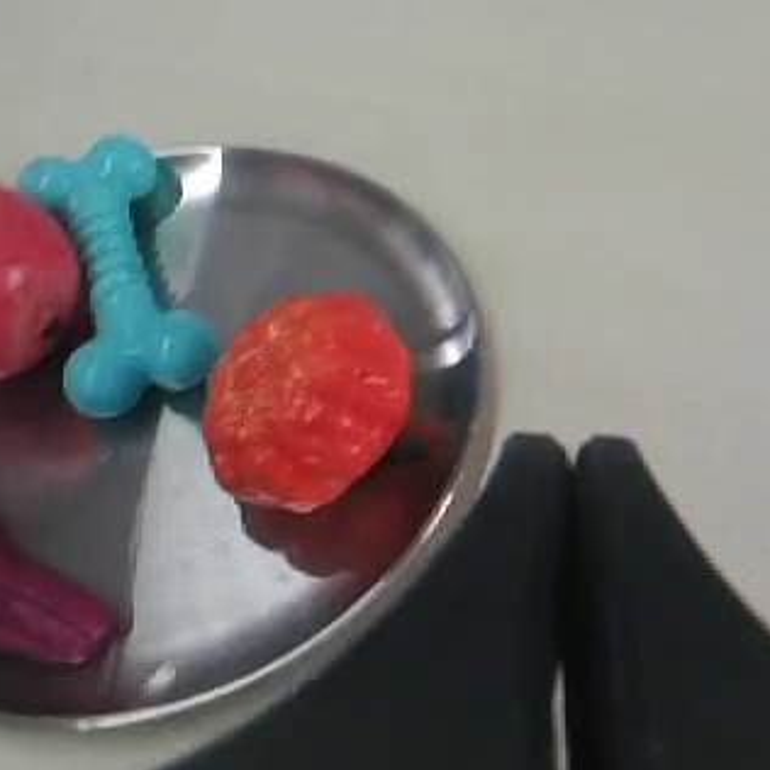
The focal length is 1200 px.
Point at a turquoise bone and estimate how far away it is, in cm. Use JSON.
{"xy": [125, 271], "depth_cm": 49.8}
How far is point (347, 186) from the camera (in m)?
0.537
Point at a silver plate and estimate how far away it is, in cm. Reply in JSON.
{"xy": [354, 210], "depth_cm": 53.1}
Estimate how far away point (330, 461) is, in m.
0.414
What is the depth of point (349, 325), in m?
0.429
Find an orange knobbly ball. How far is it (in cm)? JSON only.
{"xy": [305, 398], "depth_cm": 41.2}
